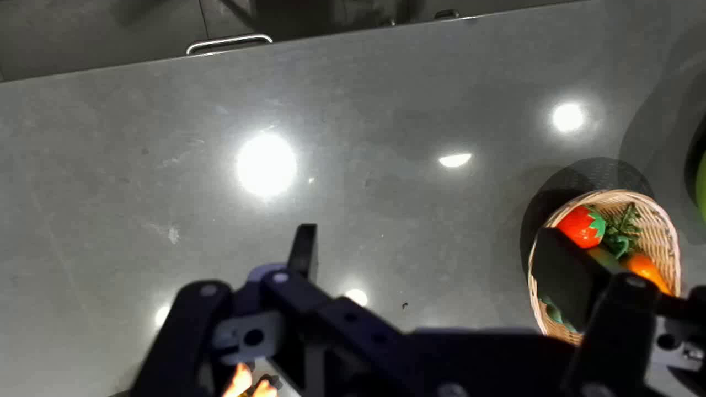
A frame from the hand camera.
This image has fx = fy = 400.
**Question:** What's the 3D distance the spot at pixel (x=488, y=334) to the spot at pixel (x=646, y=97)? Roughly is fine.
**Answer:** approx. 44cm

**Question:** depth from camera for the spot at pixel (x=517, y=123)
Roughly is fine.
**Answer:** approx. 42cm

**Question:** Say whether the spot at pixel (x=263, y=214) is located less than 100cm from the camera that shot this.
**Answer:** yes

